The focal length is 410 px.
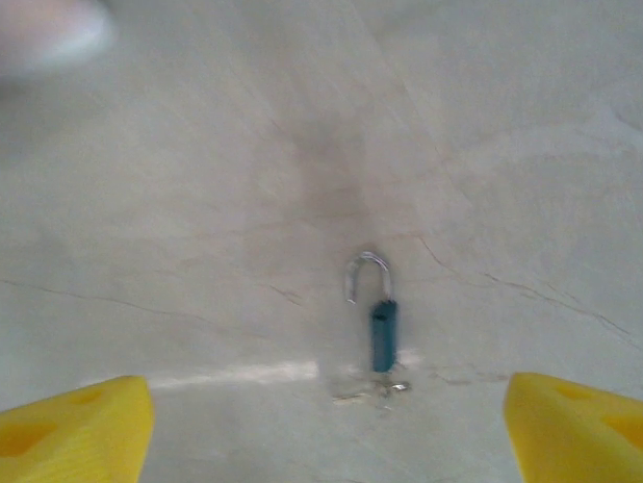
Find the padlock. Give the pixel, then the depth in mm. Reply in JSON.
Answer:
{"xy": [382, 330], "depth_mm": 173}

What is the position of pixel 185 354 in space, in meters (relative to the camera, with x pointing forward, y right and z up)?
(0.200, -0.067, -0.055)

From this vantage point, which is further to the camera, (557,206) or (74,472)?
(557,206)

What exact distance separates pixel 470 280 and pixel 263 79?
129mm

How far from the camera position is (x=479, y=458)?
0.686 ft

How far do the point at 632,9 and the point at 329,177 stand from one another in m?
0.14

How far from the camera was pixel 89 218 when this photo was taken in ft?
0.61

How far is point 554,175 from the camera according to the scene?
0.587 ft

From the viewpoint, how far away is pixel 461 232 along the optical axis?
0.18 metres

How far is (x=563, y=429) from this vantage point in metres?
0.07

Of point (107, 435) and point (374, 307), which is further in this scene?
point (374, 307)

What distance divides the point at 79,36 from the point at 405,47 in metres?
0.14

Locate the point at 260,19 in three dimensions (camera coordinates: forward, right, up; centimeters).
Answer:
(16.8, -2.5, 9.2)

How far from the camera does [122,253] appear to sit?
190 mm

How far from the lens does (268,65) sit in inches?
6.76

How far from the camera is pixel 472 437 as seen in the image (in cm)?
20.7

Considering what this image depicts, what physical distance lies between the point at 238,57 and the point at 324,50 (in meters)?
0.04

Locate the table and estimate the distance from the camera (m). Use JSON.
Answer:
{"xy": [180, 179], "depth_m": 0.182}
